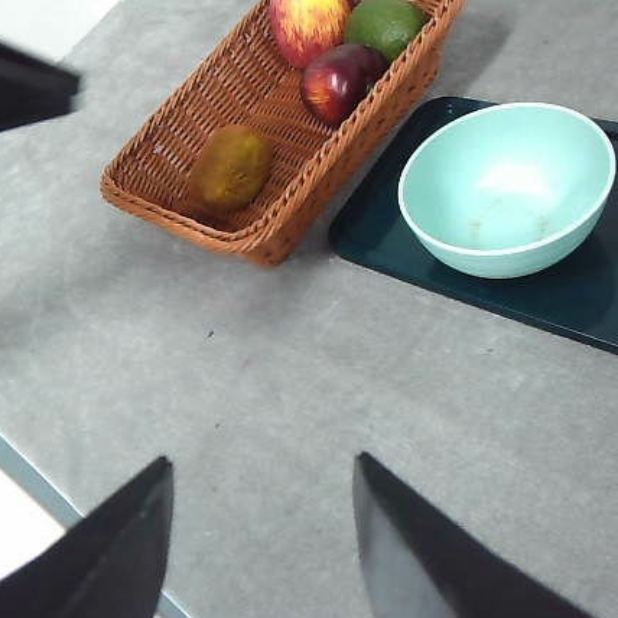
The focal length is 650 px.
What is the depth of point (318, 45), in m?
0.545
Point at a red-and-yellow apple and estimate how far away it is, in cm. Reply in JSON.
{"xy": [309, 13], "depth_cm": 53.6}
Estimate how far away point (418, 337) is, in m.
0.416
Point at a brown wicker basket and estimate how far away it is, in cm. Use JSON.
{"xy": [220, 106], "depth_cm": 57.8}
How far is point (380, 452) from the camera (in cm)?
38.2
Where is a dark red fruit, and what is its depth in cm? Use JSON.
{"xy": [340, 81], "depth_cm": 48.8}
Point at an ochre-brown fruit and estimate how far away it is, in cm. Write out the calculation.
Pixel: (230, 166)
Edges: (211, 210), (251, 129)
Span in the image = √((251 − 211)² + (210 − 129)²) = 90 px
Physical span ≈ 7.0 cm
Depth = focal length × physical span / span in the image = 650 × 7.0 / 90 = 50.6 cm
